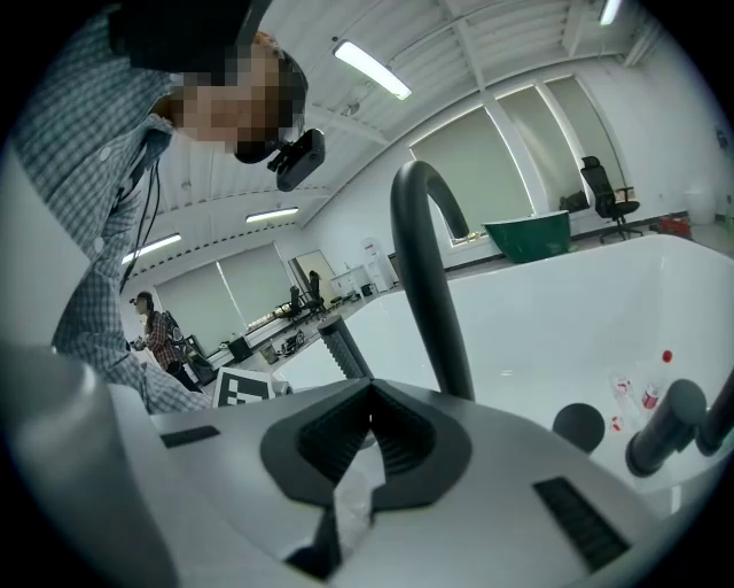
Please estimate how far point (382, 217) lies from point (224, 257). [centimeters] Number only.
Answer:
416
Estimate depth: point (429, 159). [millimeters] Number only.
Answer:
2730
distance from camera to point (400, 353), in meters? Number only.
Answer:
0.95
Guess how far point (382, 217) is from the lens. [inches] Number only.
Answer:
145
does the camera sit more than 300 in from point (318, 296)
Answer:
no
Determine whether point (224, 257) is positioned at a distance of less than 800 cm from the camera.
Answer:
yes
